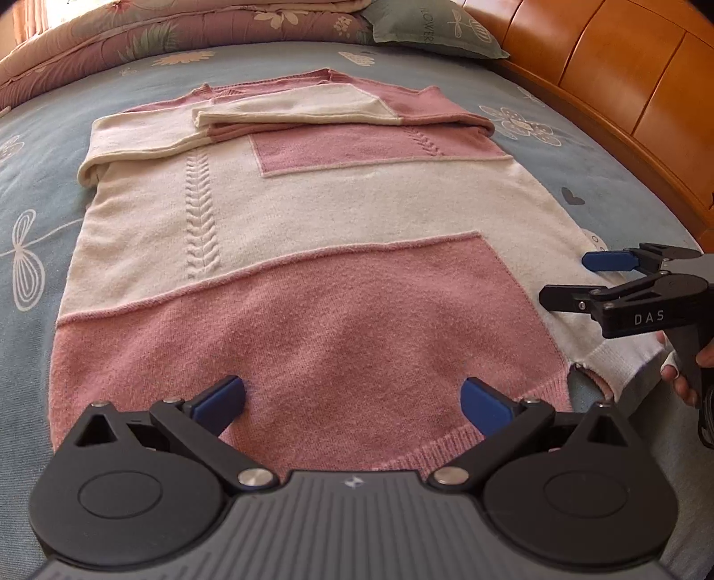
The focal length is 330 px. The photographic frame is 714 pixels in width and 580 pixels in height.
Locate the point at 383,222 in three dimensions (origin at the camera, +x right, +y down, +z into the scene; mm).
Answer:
(21, -56, 232)

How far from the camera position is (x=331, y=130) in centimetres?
31.1

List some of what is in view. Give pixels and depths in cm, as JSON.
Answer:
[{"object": "sweater", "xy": [313, 250], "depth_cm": 19.7}]

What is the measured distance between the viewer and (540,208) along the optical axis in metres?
0.29

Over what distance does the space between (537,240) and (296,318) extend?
0.730 feet

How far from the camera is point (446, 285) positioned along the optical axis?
20.6cm

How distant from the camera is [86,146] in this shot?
0.873ft

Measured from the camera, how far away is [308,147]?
0.28m

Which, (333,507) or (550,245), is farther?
(550,245)

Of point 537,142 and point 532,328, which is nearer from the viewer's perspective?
point 532,328

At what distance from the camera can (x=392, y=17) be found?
643 millimetres

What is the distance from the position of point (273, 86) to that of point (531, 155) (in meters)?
0.38

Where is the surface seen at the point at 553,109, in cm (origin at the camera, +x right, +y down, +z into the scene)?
(53.8, -51.4, 66.5)

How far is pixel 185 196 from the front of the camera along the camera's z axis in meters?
0.22

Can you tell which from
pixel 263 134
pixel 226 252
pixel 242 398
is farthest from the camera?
pixel 263 134

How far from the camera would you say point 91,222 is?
0.615 feet

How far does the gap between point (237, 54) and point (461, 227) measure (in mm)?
656

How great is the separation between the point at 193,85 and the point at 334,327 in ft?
1.58
